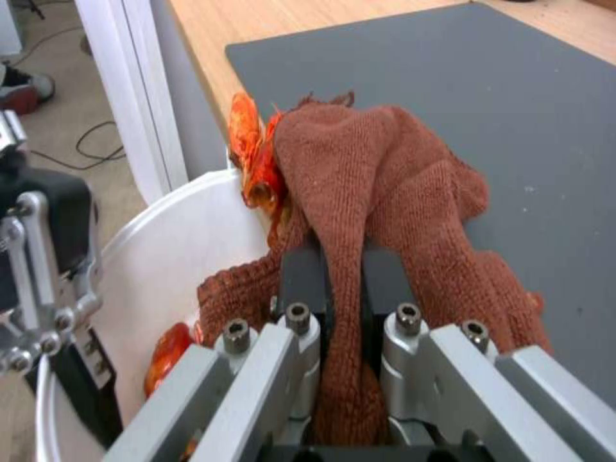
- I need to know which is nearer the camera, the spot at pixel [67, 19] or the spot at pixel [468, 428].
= spot at pixel [468, 428]
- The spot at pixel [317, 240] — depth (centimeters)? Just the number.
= 12.7
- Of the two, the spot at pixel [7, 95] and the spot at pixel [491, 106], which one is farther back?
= spot at pixel [7, 95]
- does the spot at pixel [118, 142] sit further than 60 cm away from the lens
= Yes
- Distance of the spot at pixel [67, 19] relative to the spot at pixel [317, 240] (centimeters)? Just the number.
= 308.5
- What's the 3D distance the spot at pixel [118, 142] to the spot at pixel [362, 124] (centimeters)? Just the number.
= 162.5
